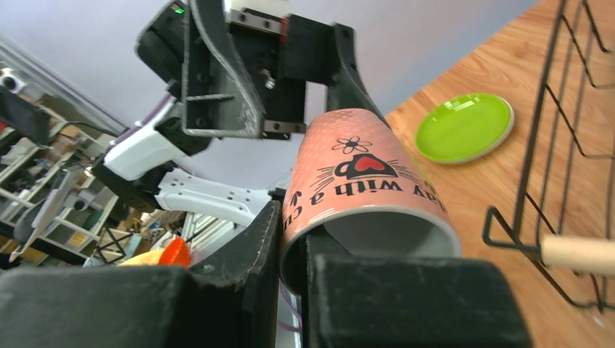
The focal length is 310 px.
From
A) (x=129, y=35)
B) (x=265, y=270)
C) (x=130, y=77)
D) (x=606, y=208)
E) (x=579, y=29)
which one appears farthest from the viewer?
(x=130, y=77)

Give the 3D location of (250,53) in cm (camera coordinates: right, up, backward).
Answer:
(-4.2, 9.3, -24.2)

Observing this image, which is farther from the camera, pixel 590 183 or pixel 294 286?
pixel 590 183

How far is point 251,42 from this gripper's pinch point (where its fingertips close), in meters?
0.155

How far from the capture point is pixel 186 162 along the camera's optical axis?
2.650 ft

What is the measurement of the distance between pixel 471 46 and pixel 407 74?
0.494 ft

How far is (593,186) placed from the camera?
0.361 metres

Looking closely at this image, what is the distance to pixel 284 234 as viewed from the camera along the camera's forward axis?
0.369 ft

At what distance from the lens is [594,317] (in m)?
0.296

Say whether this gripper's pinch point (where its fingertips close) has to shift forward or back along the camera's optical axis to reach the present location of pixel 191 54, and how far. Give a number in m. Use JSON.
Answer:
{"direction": "forward", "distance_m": 0.055}

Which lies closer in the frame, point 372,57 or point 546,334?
point 546,334

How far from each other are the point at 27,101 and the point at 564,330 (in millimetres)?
902

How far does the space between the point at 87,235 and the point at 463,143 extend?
374.3cm

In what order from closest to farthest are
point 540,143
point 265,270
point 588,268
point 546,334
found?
1. point 265,270
2. point 588,268
3. point 546,334
4. point 540,143

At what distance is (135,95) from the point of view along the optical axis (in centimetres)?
67.7

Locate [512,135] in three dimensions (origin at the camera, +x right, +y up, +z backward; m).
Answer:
(0.319, 0.057, -0.473)

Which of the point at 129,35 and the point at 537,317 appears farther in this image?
the point at 129,35

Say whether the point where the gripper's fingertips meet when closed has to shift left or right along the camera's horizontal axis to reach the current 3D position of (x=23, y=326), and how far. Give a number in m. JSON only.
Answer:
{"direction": "left", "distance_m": 0.022}

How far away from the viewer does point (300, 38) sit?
0.251 m

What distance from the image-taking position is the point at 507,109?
1.591ft

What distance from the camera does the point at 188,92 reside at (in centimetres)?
20.6

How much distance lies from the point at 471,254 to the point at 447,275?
43.6 cm

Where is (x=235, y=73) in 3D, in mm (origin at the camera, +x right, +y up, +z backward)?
(-40, 57, -179)

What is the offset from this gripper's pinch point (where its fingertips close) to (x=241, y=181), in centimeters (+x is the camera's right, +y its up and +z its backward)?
(-16.7, -0.8, -71.4)

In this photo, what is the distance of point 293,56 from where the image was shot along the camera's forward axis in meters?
0.249

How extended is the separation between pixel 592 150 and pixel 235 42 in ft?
1.460

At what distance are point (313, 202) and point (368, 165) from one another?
0.081 ft
